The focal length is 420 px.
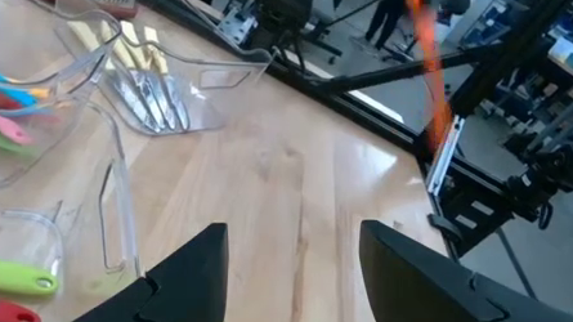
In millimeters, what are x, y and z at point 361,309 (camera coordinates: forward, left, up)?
(411, -72, -145)

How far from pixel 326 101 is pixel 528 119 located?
4.171 m

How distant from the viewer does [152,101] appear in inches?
19.00

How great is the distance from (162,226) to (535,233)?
3.251 meters

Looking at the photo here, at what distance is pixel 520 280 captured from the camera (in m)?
2.404

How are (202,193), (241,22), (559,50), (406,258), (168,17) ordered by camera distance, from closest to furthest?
(406,258) → (202,193) → (168,17) → (241,22) → (559,50)

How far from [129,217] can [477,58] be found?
607 millimetres

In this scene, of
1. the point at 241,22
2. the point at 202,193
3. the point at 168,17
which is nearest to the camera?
the point at 202,193

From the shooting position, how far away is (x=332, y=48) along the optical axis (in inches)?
140.39

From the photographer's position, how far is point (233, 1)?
2.687 ft

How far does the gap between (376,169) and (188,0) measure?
0.474m

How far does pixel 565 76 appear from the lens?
3.912 m

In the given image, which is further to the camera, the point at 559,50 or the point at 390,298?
the point at 559,50

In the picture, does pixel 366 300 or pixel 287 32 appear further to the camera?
pixel 287 32

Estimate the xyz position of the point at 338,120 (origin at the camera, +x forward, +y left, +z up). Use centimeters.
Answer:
(72.7, -8.7, 6.9)

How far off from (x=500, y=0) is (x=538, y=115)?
1396 mm

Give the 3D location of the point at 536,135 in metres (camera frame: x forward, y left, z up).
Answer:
(3.905, -2.226, 0.224)

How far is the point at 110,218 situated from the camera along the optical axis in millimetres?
336

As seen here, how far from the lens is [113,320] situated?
0.189 feet

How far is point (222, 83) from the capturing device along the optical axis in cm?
61.4

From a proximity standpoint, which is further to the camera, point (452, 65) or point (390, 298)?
point (452, 65)

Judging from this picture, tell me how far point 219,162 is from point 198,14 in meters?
0.377

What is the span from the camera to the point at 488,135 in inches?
155.85
